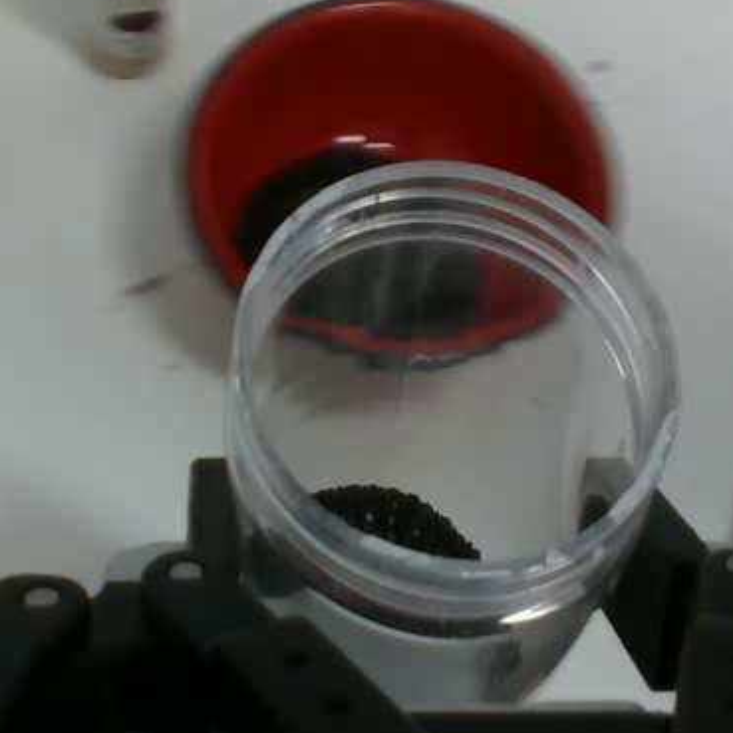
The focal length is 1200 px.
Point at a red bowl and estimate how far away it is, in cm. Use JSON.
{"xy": [426, 78], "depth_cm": 46.7}
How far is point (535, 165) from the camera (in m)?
0.454
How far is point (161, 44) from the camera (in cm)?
49.6
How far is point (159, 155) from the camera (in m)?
0.490
